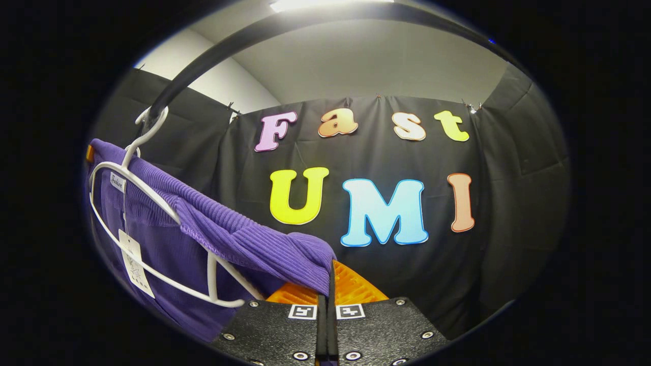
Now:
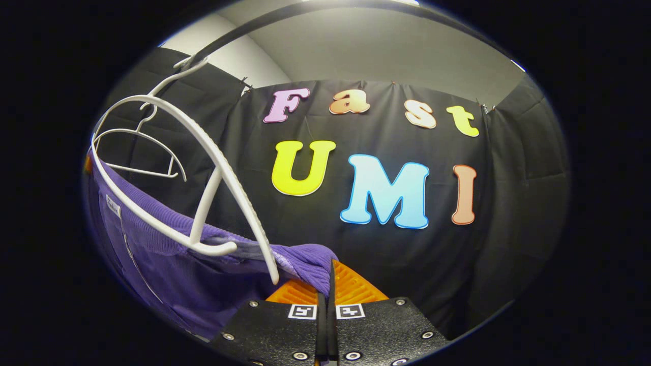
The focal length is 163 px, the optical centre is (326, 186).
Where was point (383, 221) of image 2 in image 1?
[383, 241]
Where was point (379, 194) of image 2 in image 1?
[376, 216]
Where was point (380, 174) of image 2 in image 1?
[375, 196]
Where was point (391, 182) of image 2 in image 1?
[387, 202]
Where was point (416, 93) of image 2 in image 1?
[402, 104]
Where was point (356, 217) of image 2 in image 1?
[357, 240]
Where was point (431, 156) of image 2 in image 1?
[424, 169]
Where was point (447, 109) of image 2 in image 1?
[435, 116]
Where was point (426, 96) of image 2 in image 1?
[412, 105]
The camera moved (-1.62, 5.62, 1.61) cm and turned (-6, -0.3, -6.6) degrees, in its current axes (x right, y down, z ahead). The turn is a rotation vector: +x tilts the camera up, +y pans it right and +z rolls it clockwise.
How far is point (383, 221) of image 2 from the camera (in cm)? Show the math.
Same point in image 1: (383, 241)
Lens distortion: too large to triangulate
Estimated depth ≈ 59.0 cm
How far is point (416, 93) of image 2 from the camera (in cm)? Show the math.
Same point in image 1: (402, 104)
Lens distortion: too large to triangulate
Estimated depth ≈ 76.8 cm
